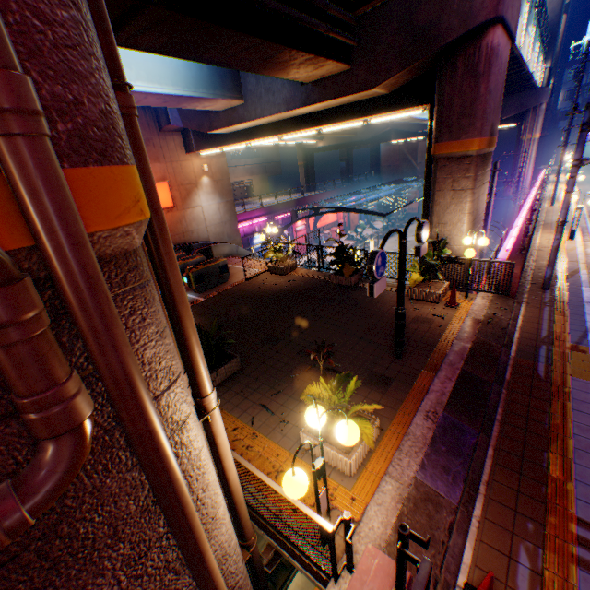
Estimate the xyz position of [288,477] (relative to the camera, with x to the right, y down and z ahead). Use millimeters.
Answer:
(-73, 1926, 3105)

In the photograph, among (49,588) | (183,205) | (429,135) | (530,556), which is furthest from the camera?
(183,205)

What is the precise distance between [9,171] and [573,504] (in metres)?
7.06

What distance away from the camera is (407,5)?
8602 millimetres

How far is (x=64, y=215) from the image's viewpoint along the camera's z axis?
1245 mm

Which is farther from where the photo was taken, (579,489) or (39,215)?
(579,489)

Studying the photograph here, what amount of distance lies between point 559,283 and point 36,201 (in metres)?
14.3

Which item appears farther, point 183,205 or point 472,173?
point 183,205

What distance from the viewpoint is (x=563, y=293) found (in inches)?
395

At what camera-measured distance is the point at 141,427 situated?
5.55 ft

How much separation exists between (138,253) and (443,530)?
524 cm

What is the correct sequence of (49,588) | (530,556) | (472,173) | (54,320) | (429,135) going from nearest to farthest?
(54,320) < (49,588) < (530,556) < (472,173) < (429,135)

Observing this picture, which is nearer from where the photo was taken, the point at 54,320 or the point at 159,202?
the point at 54,320

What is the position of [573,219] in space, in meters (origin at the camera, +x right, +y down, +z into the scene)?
(13.71, -3.69, 14.51)

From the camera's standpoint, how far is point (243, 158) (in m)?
54.7

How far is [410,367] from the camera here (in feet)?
23.6

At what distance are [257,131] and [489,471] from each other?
53.7ft

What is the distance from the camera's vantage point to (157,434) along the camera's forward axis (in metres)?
1.77

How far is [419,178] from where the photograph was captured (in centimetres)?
4734

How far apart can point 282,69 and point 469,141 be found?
21.1 ft

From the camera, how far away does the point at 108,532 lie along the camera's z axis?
1.99m

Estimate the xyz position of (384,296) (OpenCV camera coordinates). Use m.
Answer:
(3.33, 0.05, 10.95)

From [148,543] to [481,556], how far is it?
4.25 meters
